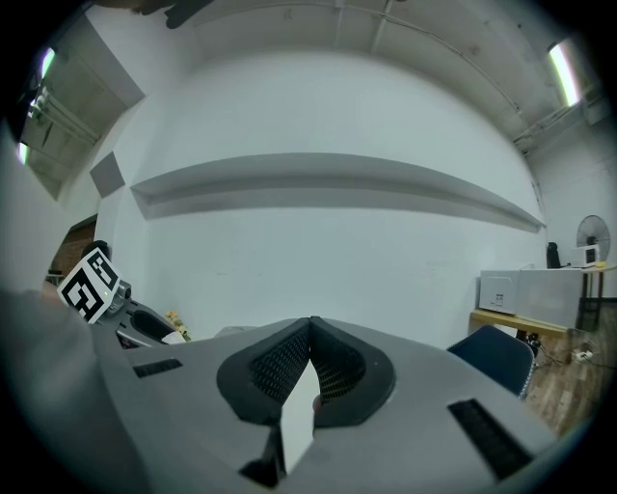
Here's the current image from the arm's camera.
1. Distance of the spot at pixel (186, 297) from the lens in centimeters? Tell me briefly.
Its depth is about 54.1 centimeters.
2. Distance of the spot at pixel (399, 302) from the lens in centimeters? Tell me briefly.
Its depth is about 58.2 centimeters.
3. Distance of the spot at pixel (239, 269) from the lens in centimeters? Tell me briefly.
Its depth is about 56.9 centimeters.
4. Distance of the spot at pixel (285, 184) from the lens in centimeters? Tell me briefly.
Its depth is about 61.5 centimeters.
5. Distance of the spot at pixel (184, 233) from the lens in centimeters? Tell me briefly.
Its depth is about 57.1 centimeters.
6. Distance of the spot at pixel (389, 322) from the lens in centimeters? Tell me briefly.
Its depth is about 57.1 centimeters.
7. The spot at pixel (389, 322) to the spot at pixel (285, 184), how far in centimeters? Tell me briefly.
Best guess: 78.0 centimeters.
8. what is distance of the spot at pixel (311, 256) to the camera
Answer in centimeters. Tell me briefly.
Roughly 58.8 centimeters.
